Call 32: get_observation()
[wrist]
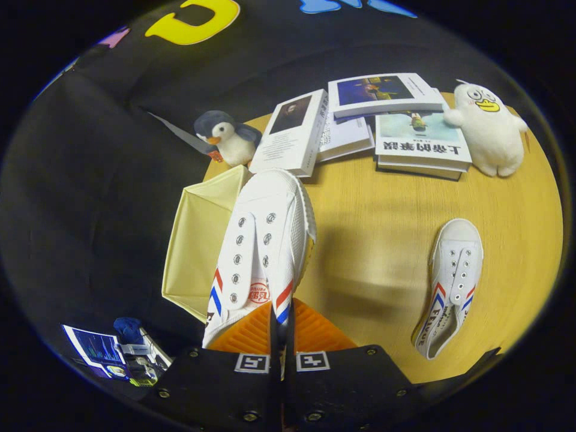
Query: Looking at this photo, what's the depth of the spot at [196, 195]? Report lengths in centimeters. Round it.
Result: 40 cm
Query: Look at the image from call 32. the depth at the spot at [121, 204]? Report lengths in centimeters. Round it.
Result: 69 cm
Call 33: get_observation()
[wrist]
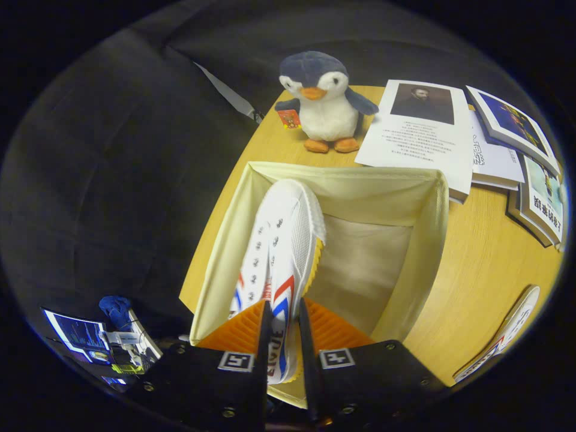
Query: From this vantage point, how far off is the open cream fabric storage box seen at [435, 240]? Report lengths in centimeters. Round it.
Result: 12 cm
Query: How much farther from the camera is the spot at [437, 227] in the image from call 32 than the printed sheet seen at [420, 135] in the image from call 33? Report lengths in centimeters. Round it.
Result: 4 cm
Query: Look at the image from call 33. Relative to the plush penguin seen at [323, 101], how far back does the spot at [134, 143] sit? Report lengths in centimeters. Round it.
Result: 26 cm
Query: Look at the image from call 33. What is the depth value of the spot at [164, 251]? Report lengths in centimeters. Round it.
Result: 75 cm
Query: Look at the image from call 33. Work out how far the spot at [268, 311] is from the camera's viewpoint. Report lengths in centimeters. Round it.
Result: 12 cm
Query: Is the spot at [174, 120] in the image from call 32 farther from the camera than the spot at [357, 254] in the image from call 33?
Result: Yes
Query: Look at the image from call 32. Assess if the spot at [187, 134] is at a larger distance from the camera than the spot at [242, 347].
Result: Yes
